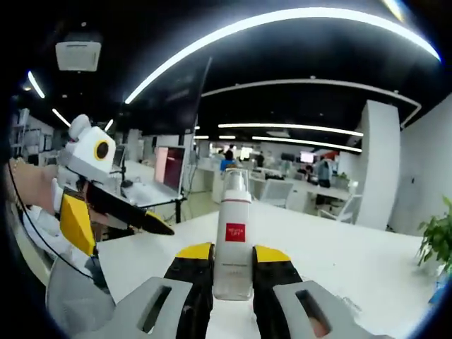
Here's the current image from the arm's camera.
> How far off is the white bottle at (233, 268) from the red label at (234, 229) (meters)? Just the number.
0.030
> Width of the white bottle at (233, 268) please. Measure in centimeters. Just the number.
2.5
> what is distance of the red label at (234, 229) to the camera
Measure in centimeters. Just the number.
10.7
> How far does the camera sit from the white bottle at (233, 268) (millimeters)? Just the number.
89
